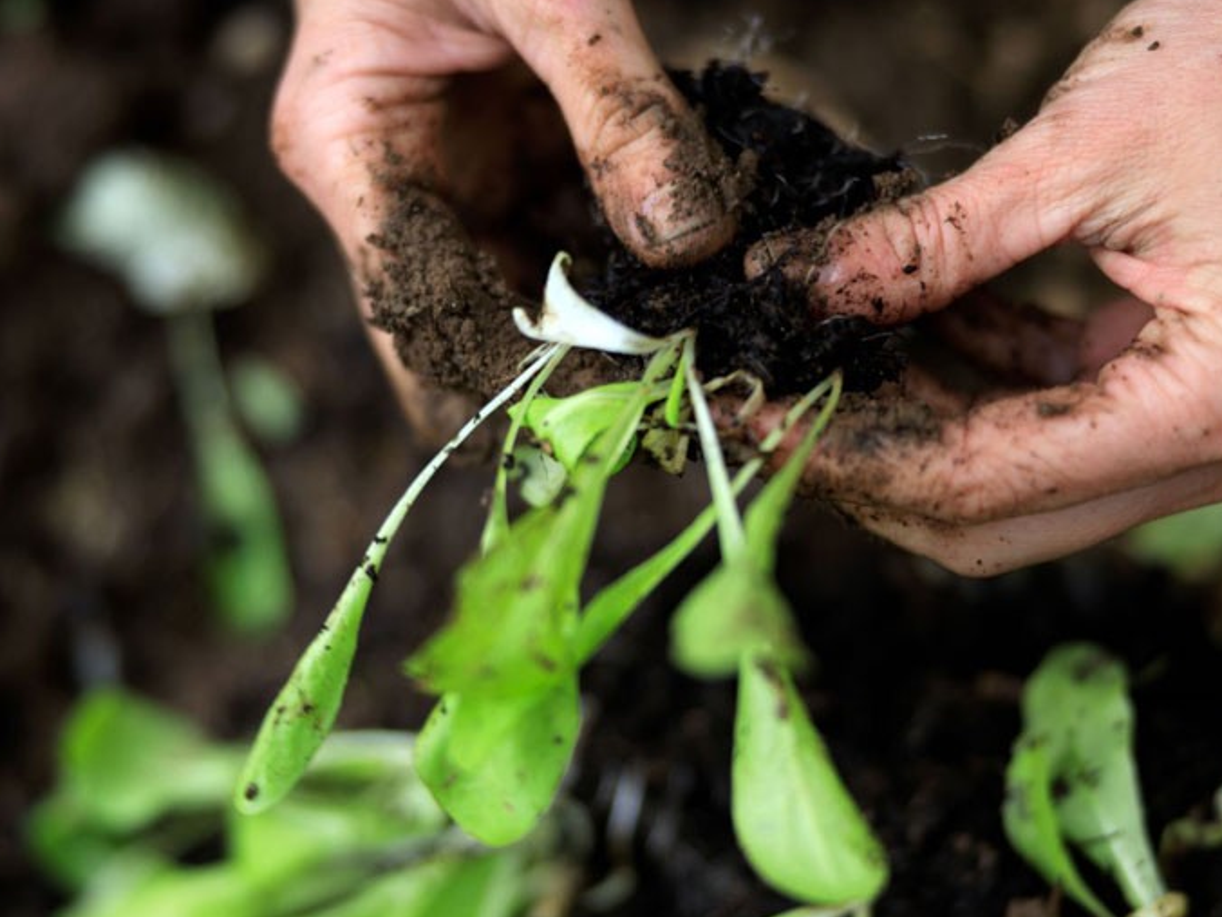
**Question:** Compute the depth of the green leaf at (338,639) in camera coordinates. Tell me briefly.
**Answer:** From the lens, the green leaf at (338,639) is about 31.8cm away.

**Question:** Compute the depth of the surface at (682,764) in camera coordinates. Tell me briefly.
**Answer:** From the lens, the surface at (682,764) is about 42.8cm away.

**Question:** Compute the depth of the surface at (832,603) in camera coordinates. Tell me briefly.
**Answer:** From the lens, the surface at (832,603) is about 45.8cm away.

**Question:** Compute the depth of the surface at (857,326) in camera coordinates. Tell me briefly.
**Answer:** From the lens, the surface at (857,326) is about 32.7cm away.

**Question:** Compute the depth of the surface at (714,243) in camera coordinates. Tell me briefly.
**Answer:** From the lens, the surface at (714,243) is about 32.9cm away.

